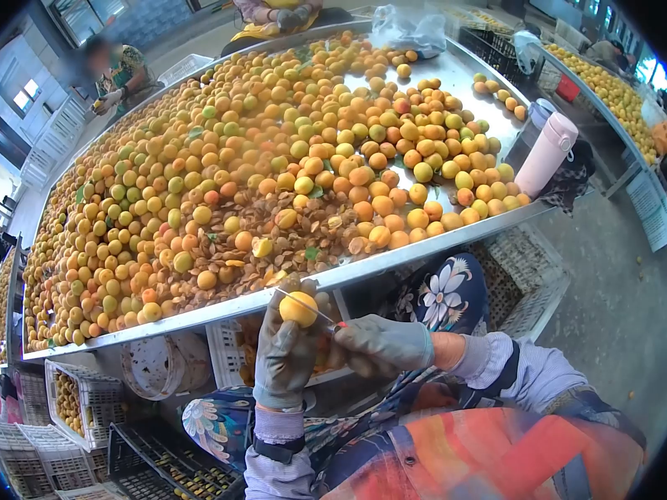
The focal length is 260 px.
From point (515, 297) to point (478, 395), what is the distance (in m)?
0.69

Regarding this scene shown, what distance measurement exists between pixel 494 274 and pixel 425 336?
0.70m

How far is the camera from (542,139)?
307 mm

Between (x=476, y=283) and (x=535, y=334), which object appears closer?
(x=476, y=283)

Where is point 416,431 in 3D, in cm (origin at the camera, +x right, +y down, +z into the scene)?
(10.2, 21.6, 23.8)

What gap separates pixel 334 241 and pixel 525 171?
16.39 inches

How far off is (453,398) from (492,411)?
115 millimetres

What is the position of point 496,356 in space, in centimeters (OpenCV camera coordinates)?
(20.5, 13.0, 25.2)

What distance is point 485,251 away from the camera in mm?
799

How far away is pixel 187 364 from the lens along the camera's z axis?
0.72m

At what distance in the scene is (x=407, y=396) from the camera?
34.3 cm

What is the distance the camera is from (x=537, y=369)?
0.721 ft

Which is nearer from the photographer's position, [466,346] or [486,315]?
[466,346]

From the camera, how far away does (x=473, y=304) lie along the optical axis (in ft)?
1.17

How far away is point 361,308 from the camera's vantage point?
79.6 centimetres

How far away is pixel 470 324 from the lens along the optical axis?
1.155ft

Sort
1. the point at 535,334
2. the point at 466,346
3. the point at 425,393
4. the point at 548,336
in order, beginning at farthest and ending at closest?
the point at 548,336
the point at 535,334
the point at 425,393
the point at 466,346

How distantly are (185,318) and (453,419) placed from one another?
0.45 m

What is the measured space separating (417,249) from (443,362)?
6.96 inches

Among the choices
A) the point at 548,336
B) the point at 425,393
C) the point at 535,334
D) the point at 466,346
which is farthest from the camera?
the point at 548,336

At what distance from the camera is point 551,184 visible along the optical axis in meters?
0.40

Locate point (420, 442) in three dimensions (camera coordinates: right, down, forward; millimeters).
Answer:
(106, 225, 226)

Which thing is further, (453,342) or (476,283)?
(476,283)
